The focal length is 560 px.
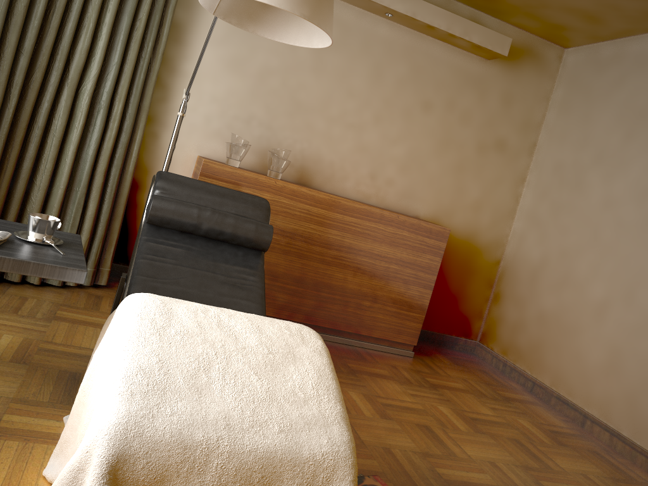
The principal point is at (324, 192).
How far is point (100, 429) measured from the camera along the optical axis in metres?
1.16

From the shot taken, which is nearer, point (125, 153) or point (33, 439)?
point (33, 439)

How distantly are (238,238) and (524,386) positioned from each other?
244 cm

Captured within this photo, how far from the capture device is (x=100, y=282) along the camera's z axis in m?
3.25

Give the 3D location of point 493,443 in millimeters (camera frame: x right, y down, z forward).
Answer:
(806, 1189, 2652)

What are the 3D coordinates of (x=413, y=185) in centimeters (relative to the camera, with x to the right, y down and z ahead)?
(65, -6, 408)

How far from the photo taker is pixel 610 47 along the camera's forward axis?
154 inches

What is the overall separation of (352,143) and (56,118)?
6.20 ft

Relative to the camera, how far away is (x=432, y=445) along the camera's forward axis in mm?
2419

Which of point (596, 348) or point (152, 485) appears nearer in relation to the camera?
point (152, 485)

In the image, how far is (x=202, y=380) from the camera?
1.35 meters

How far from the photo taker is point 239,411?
1308 mm

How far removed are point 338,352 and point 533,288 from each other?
1.55 m

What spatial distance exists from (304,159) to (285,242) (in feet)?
2.26

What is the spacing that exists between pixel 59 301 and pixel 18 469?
1462 millimetres

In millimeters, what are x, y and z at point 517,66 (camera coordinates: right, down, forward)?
(1468, -953, 4230)

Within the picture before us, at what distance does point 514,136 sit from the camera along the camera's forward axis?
4.29 m

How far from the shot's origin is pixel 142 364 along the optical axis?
1318 millimetres

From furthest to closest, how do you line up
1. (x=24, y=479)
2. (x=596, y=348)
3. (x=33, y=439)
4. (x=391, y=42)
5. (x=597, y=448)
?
(x=391, y=42) > (x=596, y=348) > (x=597, y=448) > (x=33, y=439) > (x=24, y=479)

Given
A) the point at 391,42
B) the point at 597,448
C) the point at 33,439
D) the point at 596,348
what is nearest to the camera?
the point at 33,439

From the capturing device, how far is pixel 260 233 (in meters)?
2.55

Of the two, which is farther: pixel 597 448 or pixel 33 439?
pixel 597 448

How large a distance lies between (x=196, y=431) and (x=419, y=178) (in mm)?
3088
